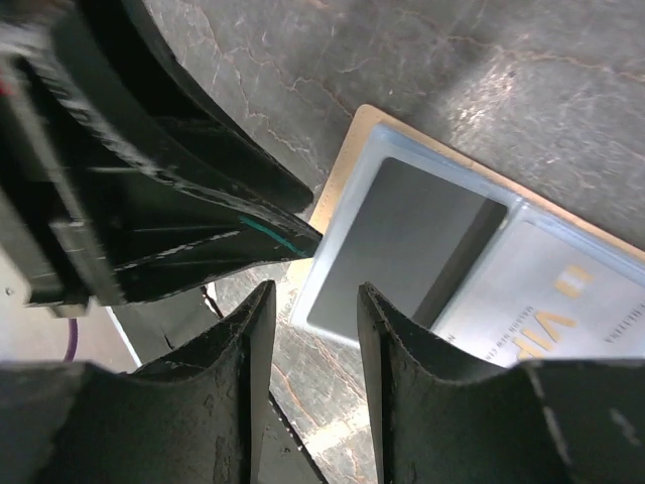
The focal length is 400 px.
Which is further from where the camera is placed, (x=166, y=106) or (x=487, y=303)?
(x=487, y=303)

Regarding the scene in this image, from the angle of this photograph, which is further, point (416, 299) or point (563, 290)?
point (416, 299)

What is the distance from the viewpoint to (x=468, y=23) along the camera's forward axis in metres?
0.154

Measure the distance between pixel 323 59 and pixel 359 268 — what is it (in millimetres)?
104

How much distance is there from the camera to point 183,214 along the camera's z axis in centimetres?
13.8

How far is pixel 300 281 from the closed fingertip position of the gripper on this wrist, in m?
0.076

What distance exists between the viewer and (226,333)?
9.5cm

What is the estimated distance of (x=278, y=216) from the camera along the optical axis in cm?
14.9

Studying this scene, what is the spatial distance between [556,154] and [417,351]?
0.354 feet

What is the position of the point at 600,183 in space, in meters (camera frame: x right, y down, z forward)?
(0.100, -0.022, 0.140)

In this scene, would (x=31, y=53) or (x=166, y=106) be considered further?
(x=166, y=106)

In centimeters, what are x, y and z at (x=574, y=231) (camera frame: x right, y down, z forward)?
(9.4, -0.4, 14.4)

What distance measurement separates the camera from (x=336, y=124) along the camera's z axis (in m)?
0.195

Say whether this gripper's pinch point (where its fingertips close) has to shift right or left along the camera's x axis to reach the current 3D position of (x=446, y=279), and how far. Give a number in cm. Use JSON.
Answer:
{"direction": "right", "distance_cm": 5.7}

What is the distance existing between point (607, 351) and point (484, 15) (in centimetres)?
13.4

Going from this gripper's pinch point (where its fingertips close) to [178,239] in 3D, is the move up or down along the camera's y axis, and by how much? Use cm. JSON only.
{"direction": "up", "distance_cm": 1.9}

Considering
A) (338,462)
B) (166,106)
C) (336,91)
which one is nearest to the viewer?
(166,106)

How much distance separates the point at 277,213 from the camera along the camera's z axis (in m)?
0.149

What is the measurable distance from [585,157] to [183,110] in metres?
0.144

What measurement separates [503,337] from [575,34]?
11.5cm

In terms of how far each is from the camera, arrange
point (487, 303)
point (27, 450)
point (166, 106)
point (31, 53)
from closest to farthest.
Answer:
point (27, 450) → point (31, 53) → point (166, 106) → point (487, 303)

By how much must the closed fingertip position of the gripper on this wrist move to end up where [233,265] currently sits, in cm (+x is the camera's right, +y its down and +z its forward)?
(-3.4, -0.8, 1.3)

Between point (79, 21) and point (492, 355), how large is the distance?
0.579 ft

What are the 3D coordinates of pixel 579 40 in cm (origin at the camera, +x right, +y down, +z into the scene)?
(9.0, -7.0, 13.6)

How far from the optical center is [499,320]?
0.531 ft

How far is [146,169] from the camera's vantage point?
0.106 m

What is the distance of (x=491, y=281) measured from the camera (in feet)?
0.530
